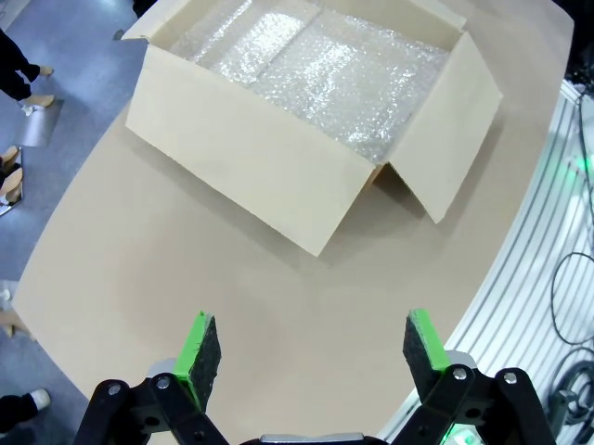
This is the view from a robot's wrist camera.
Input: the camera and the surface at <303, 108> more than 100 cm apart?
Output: no
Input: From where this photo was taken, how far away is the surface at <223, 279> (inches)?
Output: approx. 16.9 in
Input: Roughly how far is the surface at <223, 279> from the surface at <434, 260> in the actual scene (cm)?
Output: approx. 28.2 cm
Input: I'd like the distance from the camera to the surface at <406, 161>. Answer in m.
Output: approx. 0.341 m
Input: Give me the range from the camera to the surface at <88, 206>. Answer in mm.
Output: approx. 453 mm
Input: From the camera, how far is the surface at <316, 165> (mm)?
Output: approx. 360 mm
